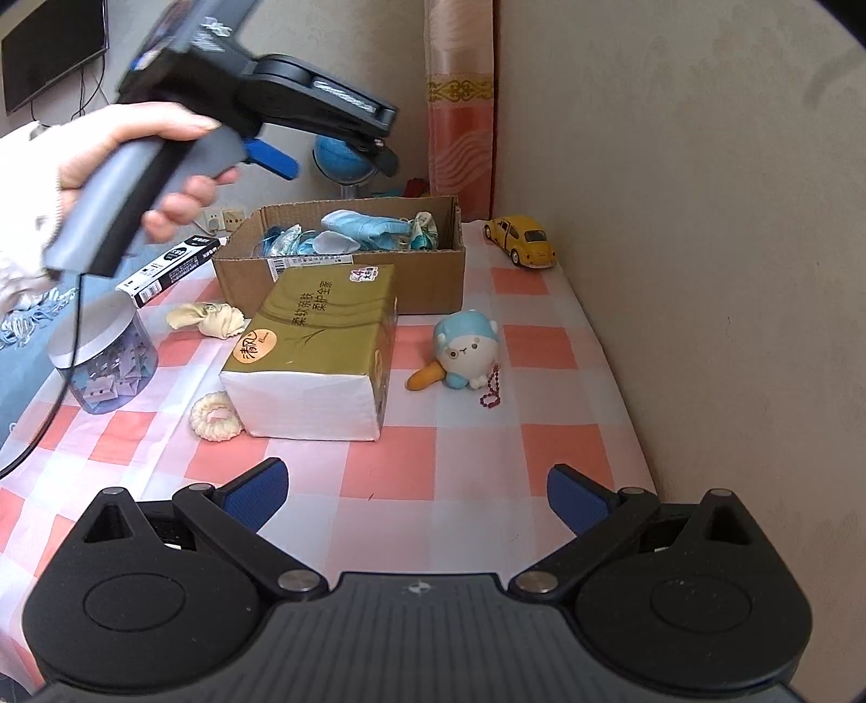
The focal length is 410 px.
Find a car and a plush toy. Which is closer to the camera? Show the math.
Car: at (521, 238), depth ≈ 41.6 cm
Plush toy: at (464, 338), depth ≈ 26.8 cm
Comparison: 26.8 < 41.6
Answer: plush toy
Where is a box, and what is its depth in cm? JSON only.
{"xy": [308, 372], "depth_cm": 21.8}
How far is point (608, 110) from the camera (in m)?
0.266
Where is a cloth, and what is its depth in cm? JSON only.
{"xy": [449, 489], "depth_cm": 22.6}
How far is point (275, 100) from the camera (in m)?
0.162
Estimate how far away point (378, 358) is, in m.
0.244
